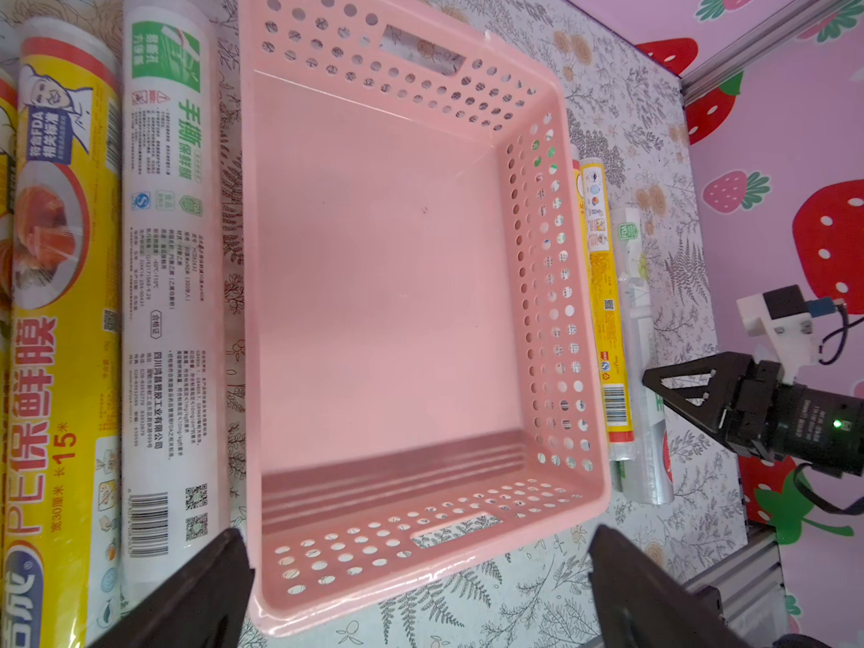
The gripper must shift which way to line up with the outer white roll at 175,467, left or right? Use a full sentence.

With the gripper as reference, the outer white roll at 175,467 sits to the left.

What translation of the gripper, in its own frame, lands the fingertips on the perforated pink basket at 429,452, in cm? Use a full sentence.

Using the gripper's own axes, the move from the fingertips to the perforated pink basket at 429,452 is 0.2 cm to the right, 12.7 cm down and 16.1 cm forward.

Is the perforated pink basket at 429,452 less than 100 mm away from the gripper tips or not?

Nope

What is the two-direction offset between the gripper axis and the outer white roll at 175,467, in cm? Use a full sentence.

In the gripper frame, pointing the fingers straight at the outer white roll at 175,467 calls for a shift of 12.4 cm to the left and 4.9 cm down.

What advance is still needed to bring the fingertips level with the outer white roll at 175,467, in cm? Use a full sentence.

Ignoring sideways offset, the outer white roll at 175,467 is ahead of the fingertips along the gripper's pointing direction by 7.0 cm.

